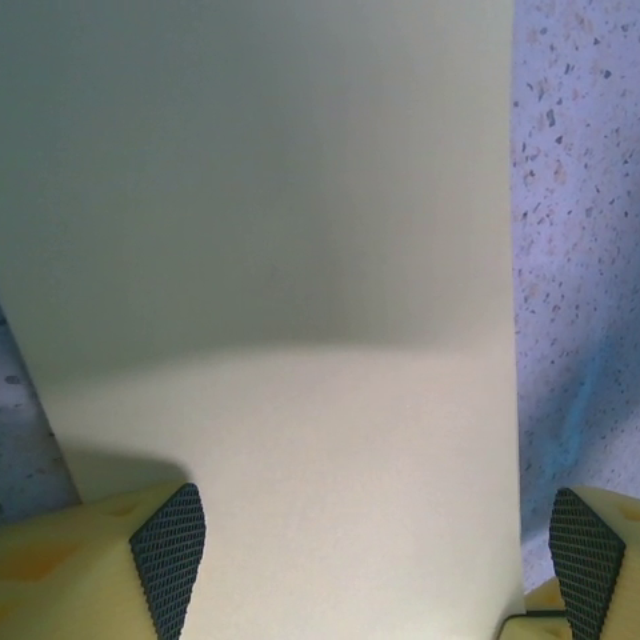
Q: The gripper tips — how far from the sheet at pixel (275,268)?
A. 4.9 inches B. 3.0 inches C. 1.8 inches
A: C
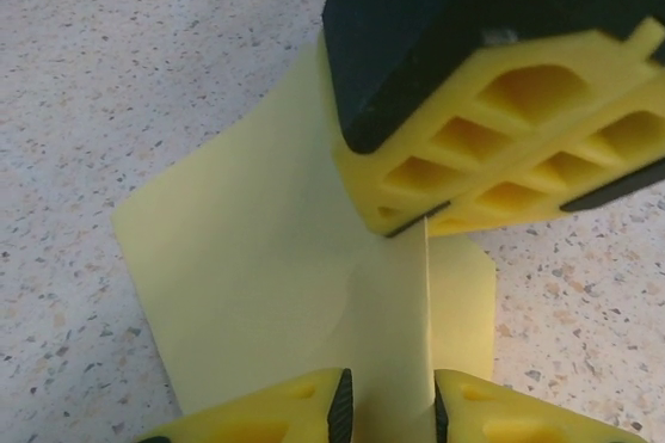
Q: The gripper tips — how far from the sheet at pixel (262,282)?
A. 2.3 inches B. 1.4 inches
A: A
